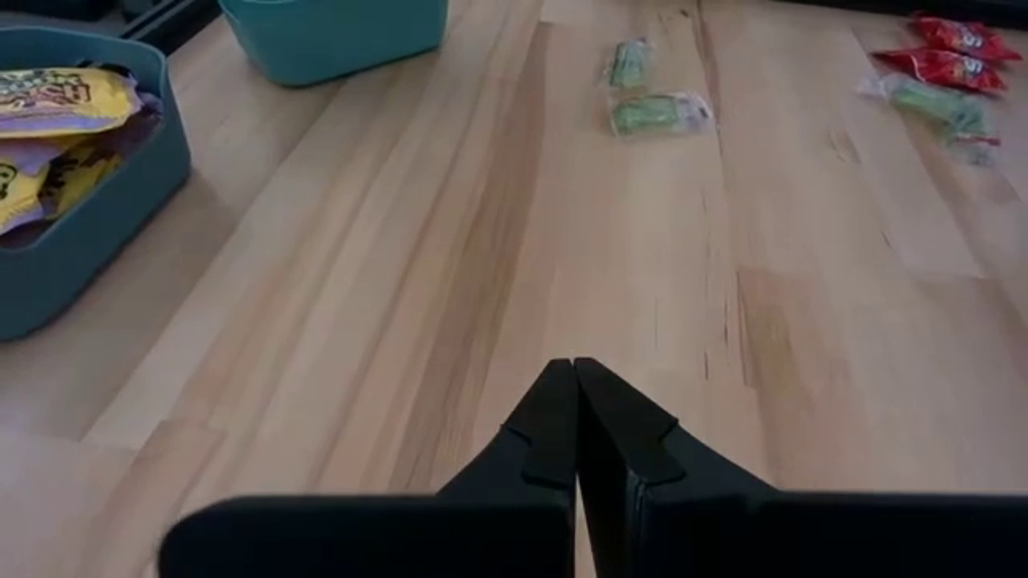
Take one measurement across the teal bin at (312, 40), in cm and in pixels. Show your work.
Real size ≈ 13.2 cm
Edge pixels: (240, 43), (439, 43)
Apparent size = 439 - 240 = 199 px
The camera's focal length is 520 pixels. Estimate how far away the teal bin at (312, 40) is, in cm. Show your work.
Distance from the camera = focal length · real size / apparent size = 520 · 13.2 / 199 = 34.5 cm
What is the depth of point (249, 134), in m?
0.313
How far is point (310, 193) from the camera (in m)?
0.281
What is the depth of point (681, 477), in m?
0.060
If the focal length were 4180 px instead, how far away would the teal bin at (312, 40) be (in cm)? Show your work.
Distance from the camera = focal length · real size / apparent size = 4180 · 13.2 / 199 = 277.3 cm
